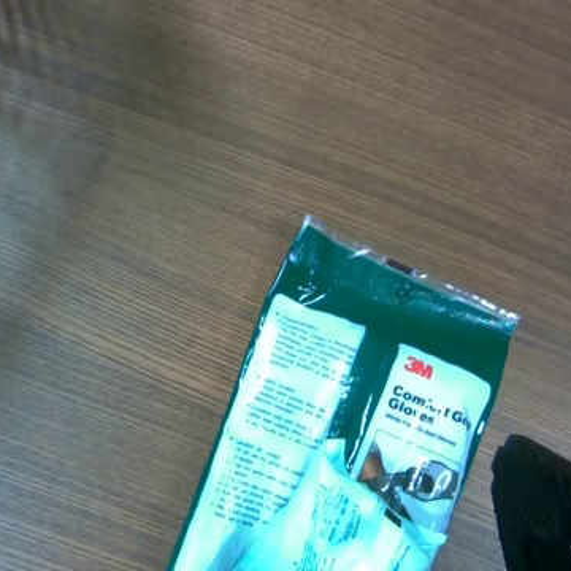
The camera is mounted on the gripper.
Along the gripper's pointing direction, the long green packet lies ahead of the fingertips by 0.151 meters.
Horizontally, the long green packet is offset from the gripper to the right.
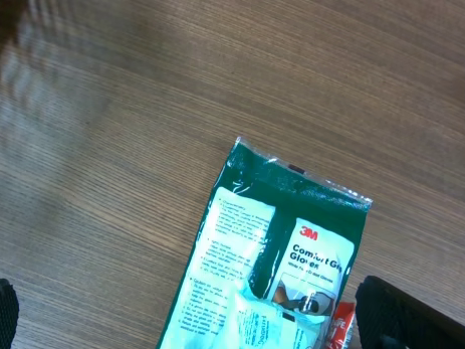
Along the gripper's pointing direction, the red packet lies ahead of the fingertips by 0.100 meters.
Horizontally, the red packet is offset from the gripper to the right.
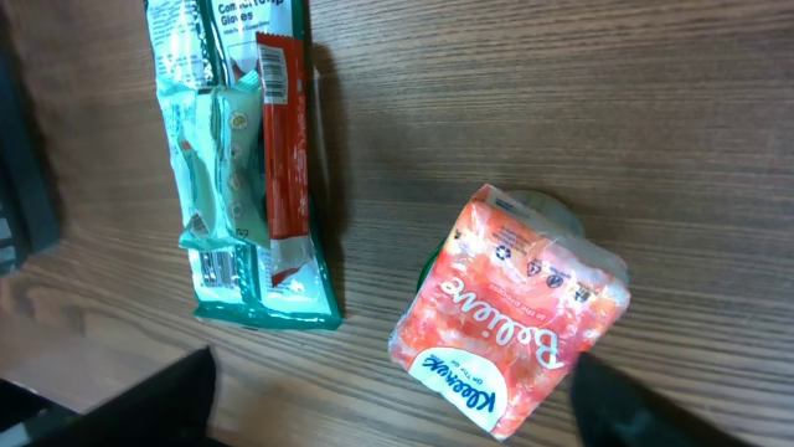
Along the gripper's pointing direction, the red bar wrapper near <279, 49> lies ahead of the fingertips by 0.183 meters.
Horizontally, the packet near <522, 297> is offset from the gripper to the right.
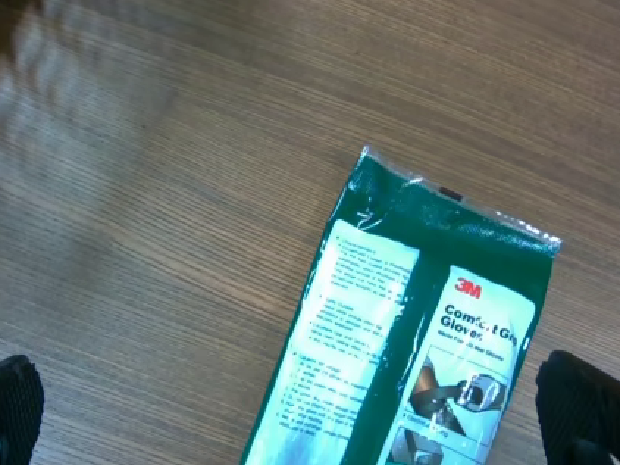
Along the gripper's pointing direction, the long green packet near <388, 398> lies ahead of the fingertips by 0.118 meters.
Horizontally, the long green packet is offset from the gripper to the right.
